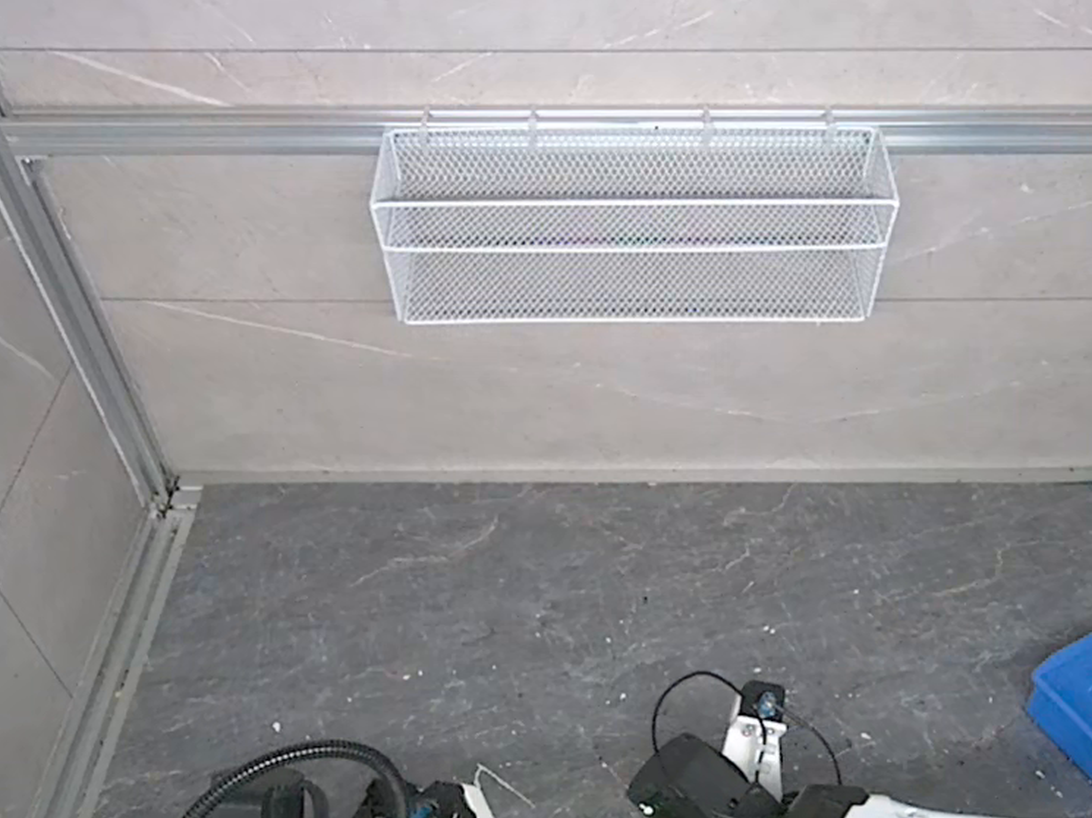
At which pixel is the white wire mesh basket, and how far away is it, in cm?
(460, 242), 95.9 cm
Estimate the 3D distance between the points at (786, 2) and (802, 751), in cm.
65.0
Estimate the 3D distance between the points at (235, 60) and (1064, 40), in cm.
69.9
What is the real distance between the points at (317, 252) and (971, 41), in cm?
62.1
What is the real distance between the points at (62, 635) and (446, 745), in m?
0.420
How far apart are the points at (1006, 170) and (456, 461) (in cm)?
65.8
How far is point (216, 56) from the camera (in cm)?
90.1
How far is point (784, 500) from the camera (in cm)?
121.8
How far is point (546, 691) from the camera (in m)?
1.052
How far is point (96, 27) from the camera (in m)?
0.884
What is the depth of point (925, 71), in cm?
91.7
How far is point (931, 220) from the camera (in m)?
1.024
